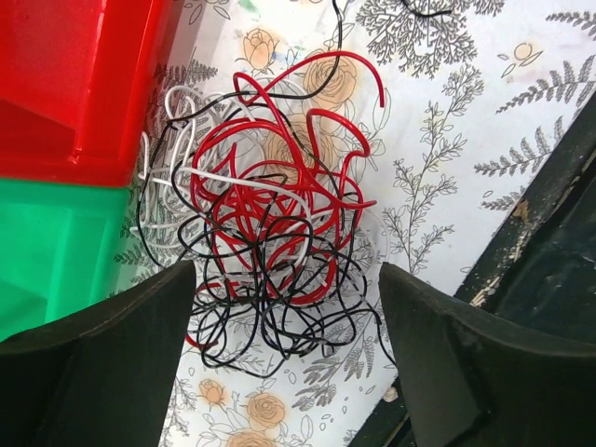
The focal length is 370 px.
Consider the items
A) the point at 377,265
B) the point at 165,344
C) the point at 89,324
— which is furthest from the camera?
the point at 377,265

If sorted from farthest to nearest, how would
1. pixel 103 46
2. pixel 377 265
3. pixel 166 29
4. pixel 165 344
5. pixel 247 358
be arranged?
pixel 247 358, pixel 377 265, pixel 166 29, pixel 103 46, pixel 165 344

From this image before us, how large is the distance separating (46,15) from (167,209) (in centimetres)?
12.2

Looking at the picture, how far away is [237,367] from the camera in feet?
0.801

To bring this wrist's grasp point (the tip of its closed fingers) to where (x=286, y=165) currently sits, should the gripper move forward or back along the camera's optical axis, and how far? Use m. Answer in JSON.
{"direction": "forward", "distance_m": 0.045}

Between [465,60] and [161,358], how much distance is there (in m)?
0.183

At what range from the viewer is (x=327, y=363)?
9.15 inches

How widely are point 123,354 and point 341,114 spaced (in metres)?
0.150

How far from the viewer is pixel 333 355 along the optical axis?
9.05 inches

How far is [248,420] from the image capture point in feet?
0.840

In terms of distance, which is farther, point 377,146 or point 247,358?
point 247,358

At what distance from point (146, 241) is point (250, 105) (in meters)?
0.105

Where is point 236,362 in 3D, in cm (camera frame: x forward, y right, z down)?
(24.3, -3.6, 9.1)

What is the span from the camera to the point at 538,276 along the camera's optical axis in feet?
0.661

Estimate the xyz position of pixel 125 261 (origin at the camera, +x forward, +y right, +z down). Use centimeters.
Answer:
(23.4, -10.7, 2.2)

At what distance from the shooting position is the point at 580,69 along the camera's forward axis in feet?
0.546

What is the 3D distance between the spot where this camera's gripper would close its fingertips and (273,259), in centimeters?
5.5

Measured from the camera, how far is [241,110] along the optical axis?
7.69 inches

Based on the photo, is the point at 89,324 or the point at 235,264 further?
the point at 235,264

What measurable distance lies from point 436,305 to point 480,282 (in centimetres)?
13.7

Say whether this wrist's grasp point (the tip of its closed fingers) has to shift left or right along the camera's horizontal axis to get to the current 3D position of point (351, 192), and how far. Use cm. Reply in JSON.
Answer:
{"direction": "right", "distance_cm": 3.4}

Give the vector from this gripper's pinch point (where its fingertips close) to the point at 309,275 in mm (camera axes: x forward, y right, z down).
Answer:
(62, 12, 10)

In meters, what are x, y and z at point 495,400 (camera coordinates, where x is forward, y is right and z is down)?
(0.068, 0.039, 0.033)

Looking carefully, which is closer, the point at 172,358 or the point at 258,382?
the point at 172,358

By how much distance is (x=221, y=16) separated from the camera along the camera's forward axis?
0.605 feet

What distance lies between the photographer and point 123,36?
0.512ft

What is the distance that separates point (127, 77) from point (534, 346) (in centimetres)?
17.8
